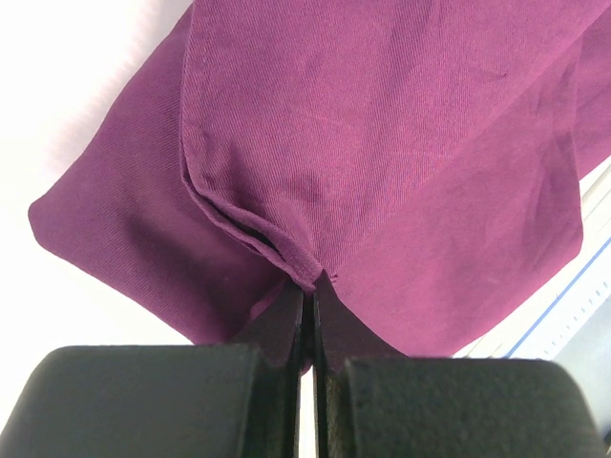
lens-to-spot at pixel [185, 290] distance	130 mm.
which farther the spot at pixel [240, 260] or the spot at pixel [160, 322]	The spot at pixel [160, 322].
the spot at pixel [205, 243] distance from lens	132 mm.
